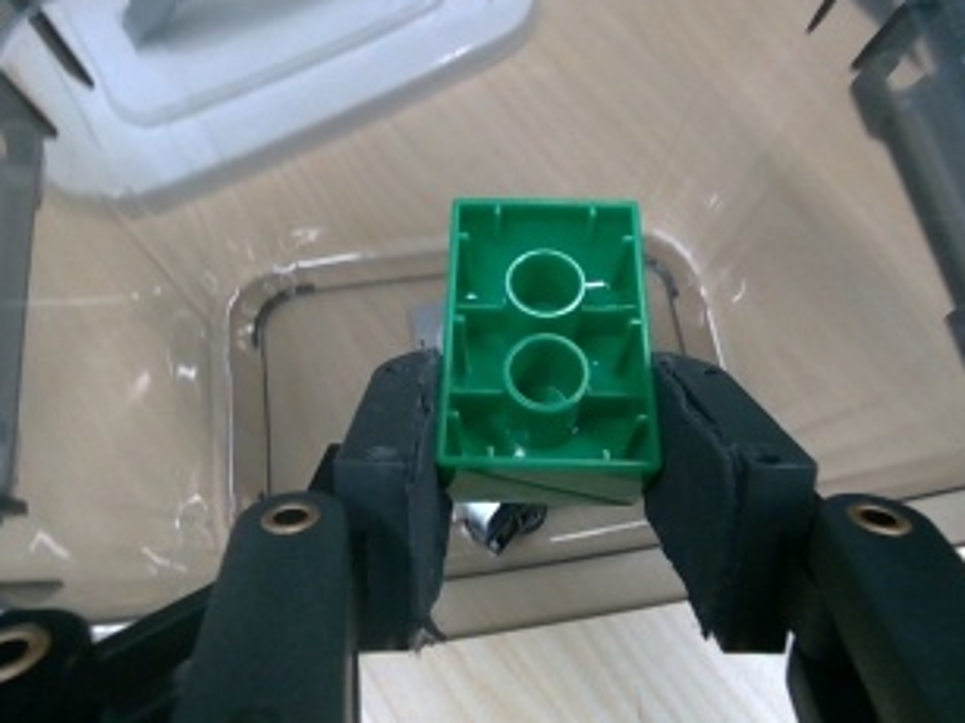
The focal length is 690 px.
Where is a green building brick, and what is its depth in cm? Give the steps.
Pixel: (545, 344)
Edges: (441, 352), (649, 352)
Apparent size = 649 - 441 = 208 px
Physical size ≈ 2.8 cm
Depth = focal length · physical size / apparent size = 690 · 2.8 / 208 = 9.3 cm
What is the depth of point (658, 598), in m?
0.12
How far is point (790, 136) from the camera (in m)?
0.22
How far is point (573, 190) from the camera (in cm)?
30.0
